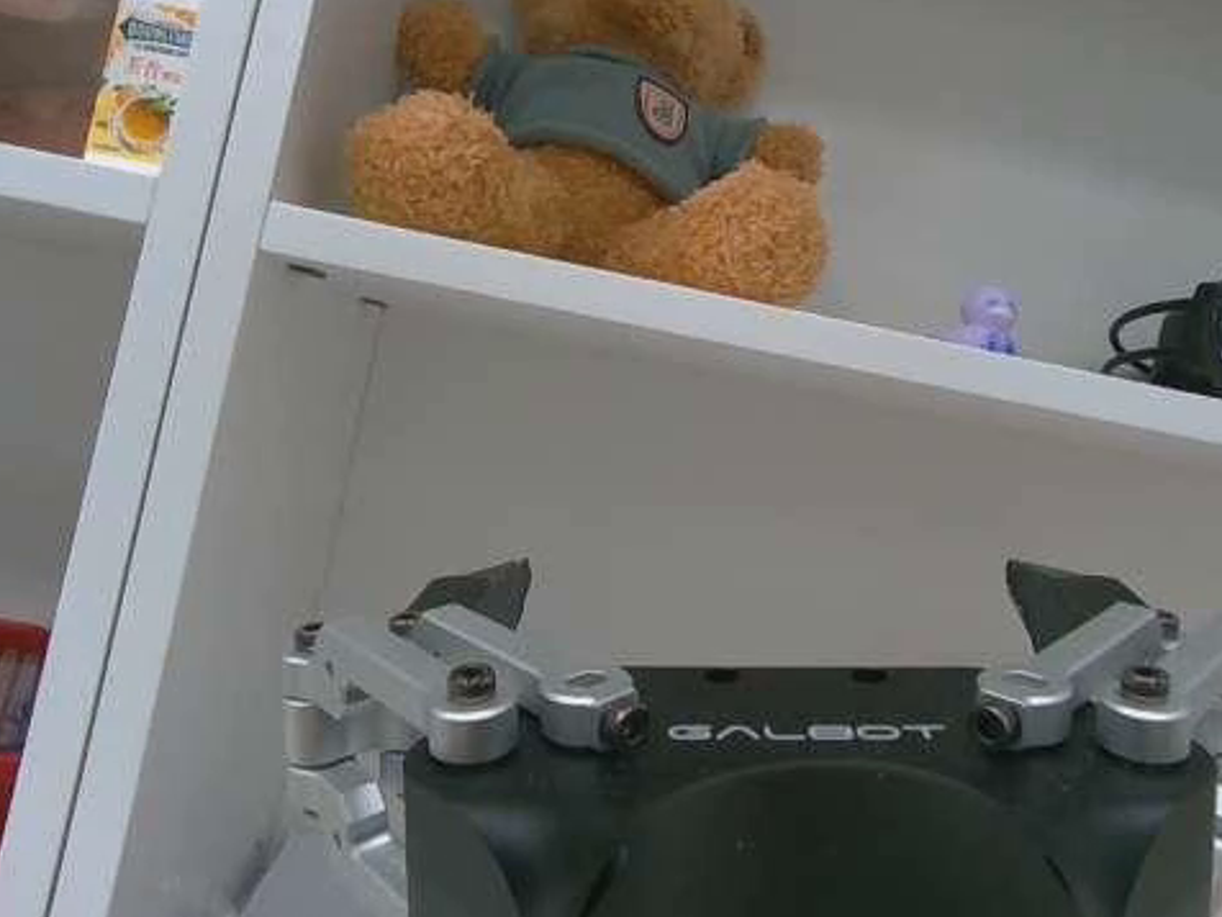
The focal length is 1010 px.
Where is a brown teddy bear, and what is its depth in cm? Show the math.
Position in the image: (589, 147)
Edges: (401, 59), (821, 146)
Apparent size = sqrt((821 - 401)**2 + (146 - 59)**2) = 429 px
Physical size ~ 21.6 cm
Distance = focal length * physical size / apparent size = 1010 * 21.6 / 429 = 50.9 cm
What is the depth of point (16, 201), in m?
0.36
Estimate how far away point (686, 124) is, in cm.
50.9
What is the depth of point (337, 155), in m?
0.42
